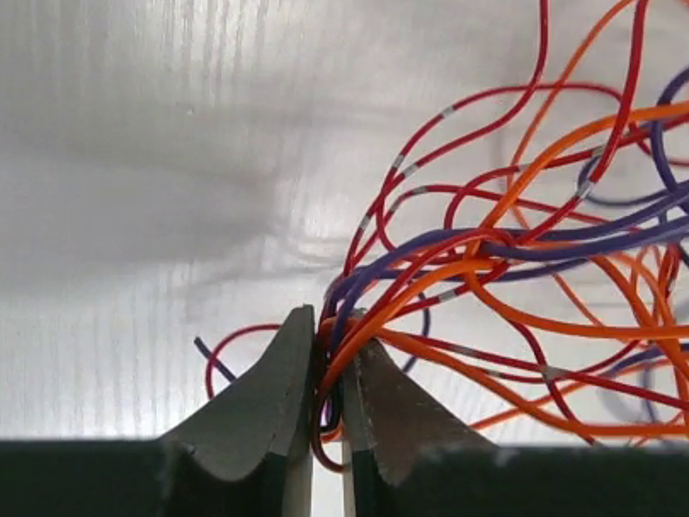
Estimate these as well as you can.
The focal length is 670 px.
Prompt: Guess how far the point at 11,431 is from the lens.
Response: 161 millimetres

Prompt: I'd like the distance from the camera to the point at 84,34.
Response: 127 millimetres

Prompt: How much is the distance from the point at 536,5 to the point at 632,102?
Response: 47 millimetres

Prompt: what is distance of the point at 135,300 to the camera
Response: 157 millimetres

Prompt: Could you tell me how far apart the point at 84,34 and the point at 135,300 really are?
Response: 62 millimetres

